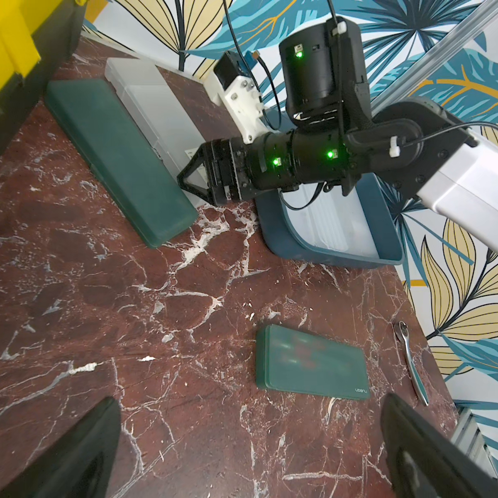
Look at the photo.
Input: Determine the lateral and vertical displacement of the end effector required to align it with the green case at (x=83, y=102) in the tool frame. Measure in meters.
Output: You'd move 0.185m left and 0.082m up.
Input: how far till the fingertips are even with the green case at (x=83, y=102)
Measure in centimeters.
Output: 28.2cm or so.
